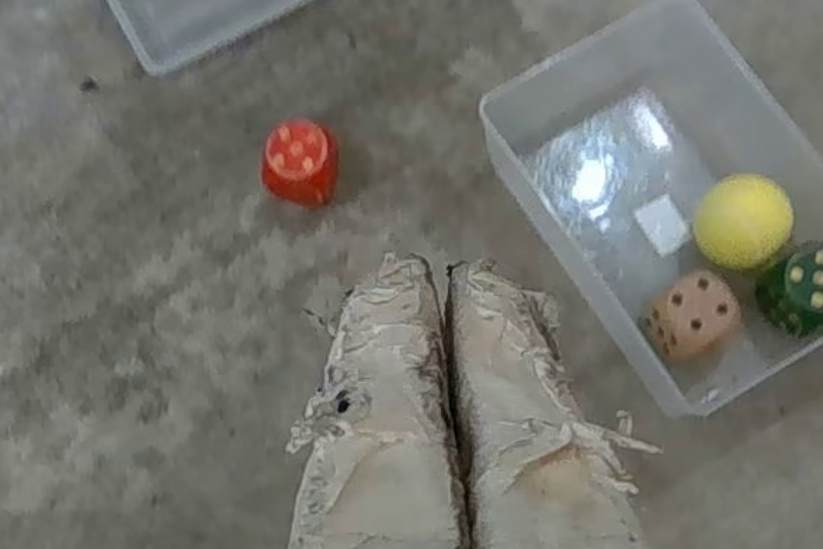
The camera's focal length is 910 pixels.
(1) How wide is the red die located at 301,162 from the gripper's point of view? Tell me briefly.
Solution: The red die located at 301,162: about 57mm.
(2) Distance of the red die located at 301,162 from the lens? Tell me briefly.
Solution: The red die located at 301,162 sits about 666mm away.
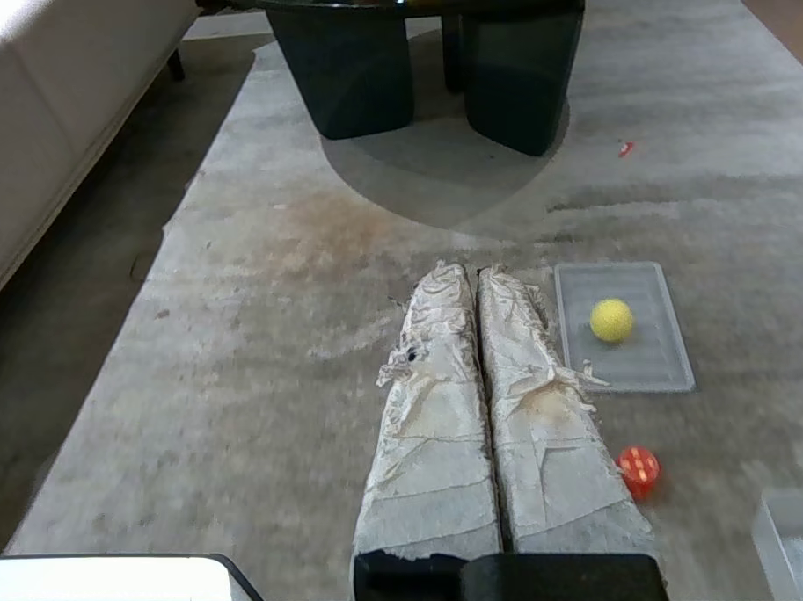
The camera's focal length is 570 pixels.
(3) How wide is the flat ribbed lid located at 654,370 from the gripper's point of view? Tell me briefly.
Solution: The flat ribbed lid located at 654,370: about 190mm.
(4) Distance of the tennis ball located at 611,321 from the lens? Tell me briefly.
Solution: The tennis ball located at 611,321 sits about 861mm away.
